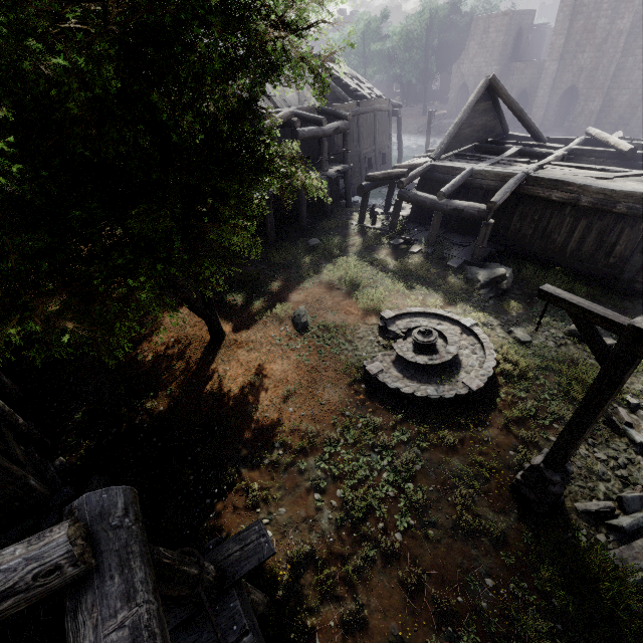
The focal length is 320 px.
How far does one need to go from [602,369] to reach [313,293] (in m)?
10.2

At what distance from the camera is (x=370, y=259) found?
15508 mm

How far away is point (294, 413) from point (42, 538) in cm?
700

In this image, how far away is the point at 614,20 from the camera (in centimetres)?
2853

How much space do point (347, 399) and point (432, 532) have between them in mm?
3685

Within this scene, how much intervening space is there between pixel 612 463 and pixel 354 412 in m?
6.10

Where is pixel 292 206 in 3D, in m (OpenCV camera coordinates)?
(-1.79, -7.21, 20.14)

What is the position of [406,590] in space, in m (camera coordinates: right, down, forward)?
(1.58, 4.99, 5.97)

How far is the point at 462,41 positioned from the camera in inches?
1650

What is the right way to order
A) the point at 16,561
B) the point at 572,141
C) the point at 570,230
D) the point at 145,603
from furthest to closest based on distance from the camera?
1. the point at 572,141
2. the point at 570,230
3. the point at 145,603
4. the point at 16,561

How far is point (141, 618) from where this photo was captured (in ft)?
7.40

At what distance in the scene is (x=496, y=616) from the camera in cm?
563

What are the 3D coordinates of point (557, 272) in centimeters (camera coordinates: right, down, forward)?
(978, -202, 1335)

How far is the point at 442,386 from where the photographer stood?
9102 mm

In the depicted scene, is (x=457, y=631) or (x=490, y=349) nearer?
(x=457, y=631)

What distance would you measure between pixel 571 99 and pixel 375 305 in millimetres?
39673

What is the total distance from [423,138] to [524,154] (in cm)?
2965

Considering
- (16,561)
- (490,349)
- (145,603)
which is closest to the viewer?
(16,561)

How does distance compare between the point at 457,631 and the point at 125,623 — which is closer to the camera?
the point at 125,623

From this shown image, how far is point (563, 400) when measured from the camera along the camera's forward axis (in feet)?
29.5

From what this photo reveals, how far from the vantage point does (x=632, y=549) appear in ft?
20.1

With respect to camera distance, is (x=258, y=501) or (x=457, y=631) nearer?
(x=457, y=631)

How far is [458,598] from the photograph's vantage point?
5.84 m
